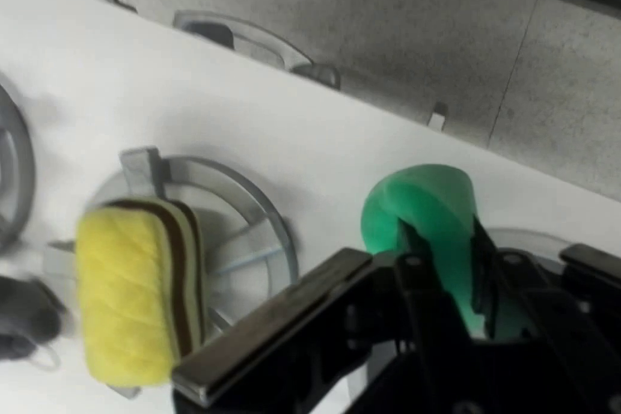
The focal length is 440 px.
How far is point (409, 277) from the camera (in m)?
0.12
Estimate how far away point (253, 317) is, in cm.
10.2
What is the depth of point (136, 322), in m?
0.19
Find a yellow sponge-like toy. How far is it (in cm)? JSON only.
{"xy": [138, 237], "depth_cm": 19.3}
